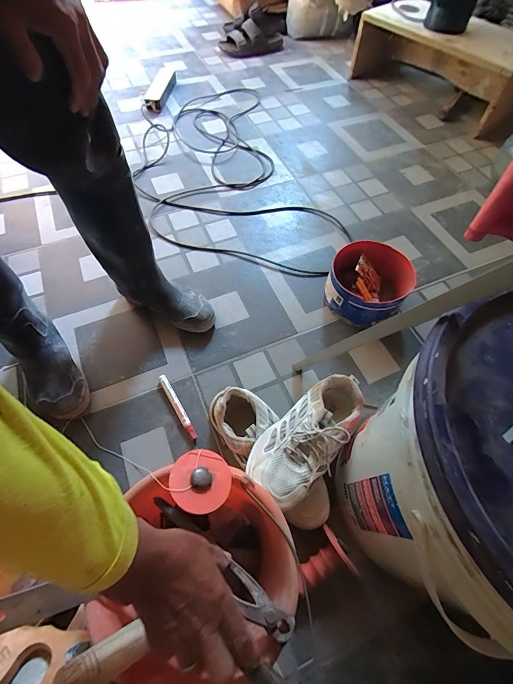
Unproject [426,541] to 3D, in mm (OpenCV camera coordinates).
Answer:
(130, 153, 239)

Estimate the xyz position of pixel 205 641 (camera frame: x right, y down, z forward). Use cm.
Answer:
(-4.6, 26.9, 28.1)

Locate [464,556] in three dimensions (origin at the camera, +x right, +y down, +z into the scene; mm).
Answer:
(144, 149, 217)

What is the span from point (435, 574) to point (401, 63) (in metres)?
1.926

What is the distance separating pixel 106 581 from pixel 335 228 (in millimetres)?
910

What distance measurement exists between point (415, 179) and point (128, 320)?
1.021 meters

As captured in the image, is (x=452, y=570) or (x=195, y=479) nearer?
(x=452, y=570)

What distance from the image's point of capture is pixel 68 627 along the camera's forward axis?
40.6cm

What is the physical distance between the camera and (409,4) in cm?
136.4

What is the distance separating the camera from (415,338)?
72.4cm

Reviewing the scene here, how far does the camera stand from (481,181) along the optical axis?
1.079 metres

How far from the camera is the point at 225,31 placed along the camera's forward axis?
160.7 centimetres

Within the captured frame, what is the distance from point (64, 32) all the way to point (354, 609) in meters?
0.810

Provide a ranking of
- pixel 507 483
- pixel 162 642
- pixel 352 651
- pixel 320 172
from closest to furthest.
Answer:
pixel 507 483, pixel 162 642, pixel 352 651, pixel 320 172

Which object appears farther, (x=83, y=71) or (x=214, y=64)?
(x=214, y=64)

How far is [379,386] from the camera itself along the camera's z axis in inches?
25.92

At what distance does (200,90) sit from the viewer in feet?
4.268

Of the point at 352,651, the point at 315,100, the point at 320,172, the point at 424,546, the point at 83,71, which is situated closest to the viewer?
the point at 424,546

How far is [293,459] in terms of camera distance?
1.582 ft

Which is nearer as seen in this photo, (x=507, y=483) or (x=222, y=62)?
(x=507, y=483)

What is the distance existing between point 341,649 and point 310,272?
714 mm

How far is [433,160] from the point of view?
1.136 metres

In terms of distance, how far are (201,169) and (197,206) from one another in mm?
195
